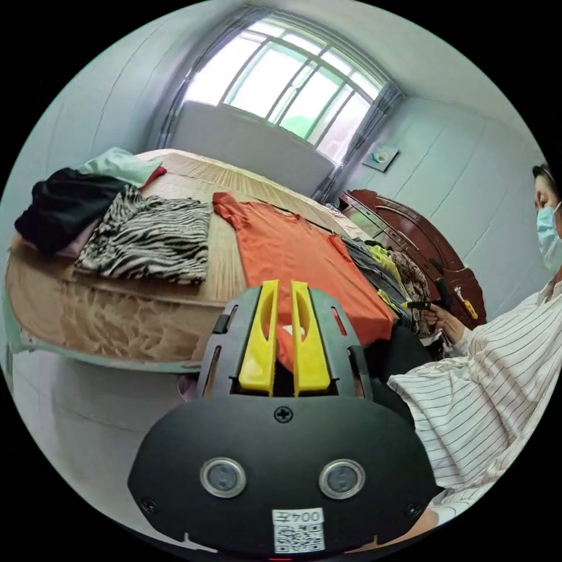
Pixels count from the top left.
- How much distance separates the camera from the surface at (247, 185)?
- Approx. 3.4 ft
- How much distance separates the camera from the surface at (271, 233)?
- Approx. 2.1 ft
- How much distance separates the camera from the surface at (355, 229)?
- Approx. 5.8 ft
